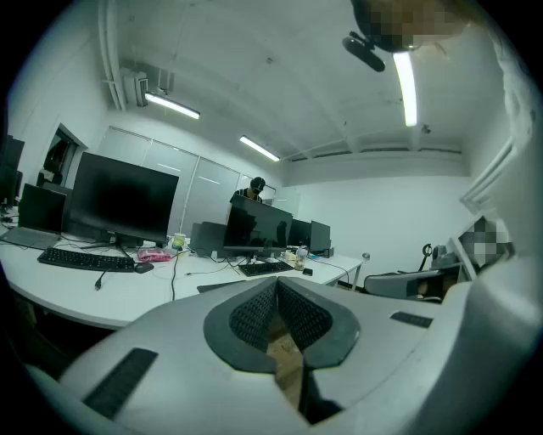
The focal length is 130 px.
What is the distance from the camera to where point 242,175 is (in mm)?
3509

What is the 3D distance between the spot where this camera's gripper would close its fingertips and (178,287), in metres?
0.518

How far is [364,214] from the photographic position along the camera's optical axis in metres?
2.579

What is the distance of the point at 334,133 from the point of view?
8.927 ft

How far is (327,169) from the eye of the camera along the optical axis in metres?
3.554

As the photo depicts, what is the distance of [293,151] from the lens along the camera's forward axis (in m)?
3.903

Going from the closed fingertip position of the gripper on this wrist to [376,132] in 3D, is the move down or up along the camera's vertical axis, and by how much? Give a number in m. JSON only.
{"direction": "up", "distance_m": 1.696}

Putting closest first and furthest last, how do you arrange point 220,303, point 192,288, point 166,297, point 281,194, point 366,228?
point 220,303 < point 166,297 < point 192,288 < point 366,228 < point 281,194

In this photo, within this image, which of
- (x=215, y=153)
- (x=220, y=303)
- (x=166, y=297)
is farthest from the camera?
(x=215, y=153)

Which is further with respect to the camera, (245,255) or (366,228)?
(366,228)

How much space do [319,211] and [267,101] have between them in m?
2.966

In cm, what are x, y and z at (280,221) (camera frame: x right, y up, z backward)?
(5.8, -4.2, -107.8)

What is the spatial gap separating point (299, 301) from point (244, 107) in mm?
3535

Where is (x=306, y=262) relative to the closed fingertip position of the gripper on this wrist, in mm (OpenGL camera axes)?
(326, -409, -1122)

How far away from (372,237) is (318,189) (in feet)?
6.275

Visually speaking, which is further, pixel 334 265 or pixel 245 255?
pixel 334 265

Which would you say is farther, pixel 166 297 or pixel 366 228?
pixel 366 228

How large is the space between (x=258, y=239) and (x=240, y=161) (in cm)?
315.0

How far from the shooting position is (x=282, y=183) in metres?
4.598

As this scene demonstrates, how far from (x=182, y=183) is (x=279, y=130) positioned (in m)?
2.692

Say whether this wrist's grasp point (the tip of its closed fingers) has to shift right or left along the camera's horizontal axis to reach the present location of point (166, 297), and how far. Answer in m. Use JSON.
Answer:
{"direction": "left", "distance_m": 0.363}

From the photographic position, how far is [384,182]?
2.380 m

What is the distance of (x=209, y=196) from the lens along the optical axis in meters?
2.945

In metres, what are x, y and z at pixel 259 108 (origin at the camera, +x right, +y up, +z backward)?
(-0.327, 2.465, -2.408)

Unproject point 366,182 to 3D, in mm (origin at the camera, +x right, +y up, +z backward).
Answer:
(2280, 834, -2678)

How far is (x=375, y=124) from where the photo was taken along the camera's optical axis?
6.504 ft

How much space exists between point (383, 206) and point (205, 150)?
14.234 feet
